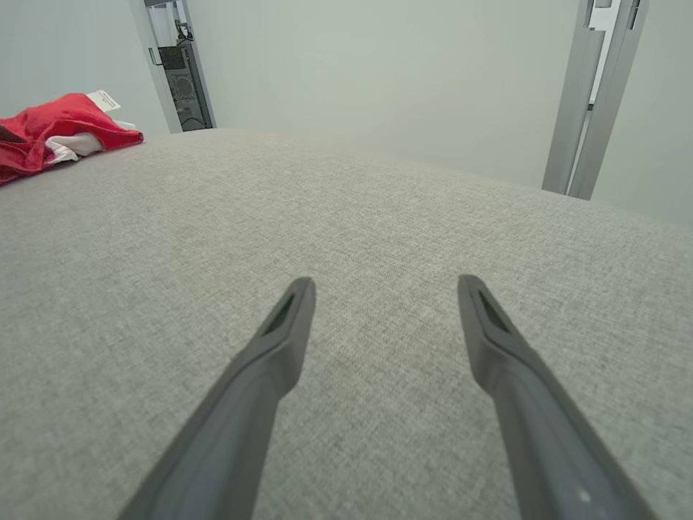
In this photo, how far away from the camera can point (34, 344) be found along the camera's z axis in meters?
0.142

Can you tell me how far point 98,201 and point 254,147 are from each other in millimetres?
139

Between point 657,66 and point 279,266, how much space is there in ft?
1.698

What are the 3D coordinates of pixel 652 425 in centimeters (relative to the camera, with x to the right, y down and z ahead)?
(8.4, 4.5, 9.0)

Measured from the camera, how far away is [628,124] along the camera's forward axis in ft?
1.425

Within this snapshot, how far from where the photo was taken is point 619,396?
0.098 meters

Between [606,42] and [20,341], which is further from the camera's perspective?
[606,42]

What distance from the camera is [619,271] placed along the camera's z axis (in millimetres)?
147

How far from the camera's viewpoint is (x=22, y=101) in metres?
0.704

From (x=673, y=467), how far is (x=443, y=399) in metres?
0.059

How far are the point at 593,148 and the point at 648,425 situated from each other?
512 millimetres

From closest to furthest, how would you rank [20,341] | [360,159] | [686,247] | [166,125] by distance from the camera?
[20,341]
[686,247]
[360,159]
[166,125]

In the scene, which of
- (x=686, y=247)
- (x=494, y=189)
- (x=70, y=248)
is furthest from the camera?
(x=494, y=189)

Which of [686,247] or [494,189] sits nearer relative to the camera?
[686,247]

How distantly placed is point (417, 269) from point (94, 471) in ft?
0.419

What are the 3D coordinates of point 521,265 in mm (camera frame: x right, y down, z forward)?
(79, 3, 155)

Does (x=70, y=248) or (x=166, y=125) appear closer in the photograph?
(x=70, y=248)

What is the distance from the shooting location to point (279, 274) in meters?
0.162

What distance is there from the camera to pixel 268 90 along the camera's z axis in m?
0.900

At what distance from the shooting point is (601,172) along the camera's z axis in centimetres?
48.1

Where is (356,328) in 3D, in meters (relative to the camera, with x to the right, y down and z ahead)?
(0.004, 0.025, 0.130)

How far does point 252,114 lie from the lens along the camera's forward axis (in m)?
0.993

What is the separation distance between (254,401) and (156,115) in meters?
0.981
